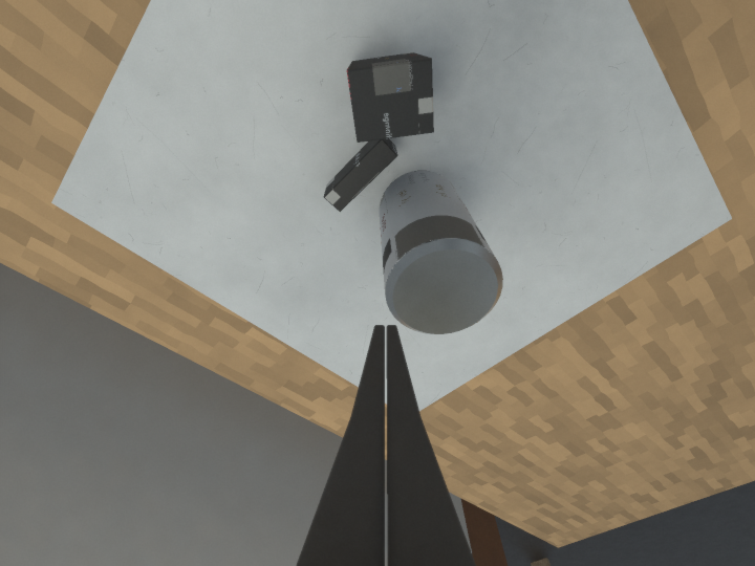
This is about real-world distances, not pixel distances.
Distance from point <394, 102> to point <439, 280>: 0.093m
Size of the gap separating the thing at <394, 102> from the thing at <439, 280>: 0.044m
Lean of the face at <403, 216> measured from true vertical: 0°
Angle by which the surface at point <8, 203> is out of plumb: 90°
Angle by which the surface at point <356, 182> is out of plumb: 90°
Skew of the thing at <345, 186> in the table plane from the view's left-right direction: 44°
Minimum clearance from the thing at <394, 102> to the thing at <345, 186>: 0.011m
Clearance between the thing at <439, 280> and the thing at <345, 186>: 0.018m
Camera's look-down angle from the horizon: 55°
